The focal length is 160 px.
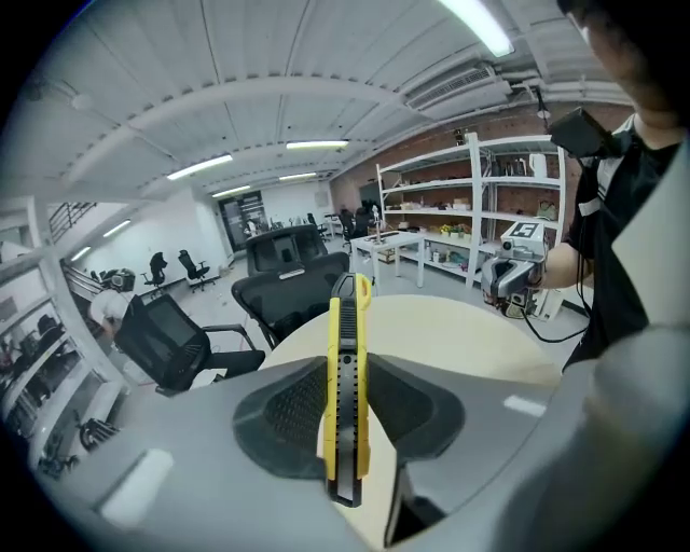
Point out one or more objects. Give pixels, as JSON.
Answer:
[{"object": "knife", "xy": [345, 355]}]

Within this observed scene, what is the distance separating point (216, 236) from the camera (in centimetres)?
447.8

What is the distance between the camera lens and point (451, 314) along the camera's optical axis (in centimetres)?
62.2

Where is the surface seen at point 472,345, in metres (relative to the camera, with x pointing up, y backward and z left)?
(-0.248, -0.460, -0.453)

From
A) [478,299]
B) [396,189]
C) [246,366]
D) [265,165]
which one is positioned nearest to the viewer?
[246,366]

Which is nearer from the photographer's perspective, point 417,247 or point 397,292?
point 397,292

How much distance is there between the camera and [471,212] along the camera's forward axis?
5.598 ft

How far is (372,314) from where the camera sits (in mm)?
718

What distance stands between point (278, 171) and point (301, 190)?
101.2 centimetres

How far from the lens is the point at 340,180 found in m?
5.405

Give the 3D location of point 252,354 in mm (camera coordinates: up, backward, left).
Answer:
(-537, -958, 621)

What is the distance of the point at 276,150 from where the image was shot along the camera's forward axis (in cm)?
296.2

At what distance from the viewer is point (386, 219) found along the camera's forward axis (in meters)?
3.878

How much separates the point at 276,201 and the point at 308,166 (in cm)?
165.3

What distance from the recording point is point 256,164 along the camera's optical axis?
353.5 cm

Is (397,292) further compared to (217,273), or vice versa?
(217,273)

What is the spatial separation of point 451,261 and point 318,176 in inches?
202.15

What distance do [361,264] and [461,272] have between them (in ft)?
6.149
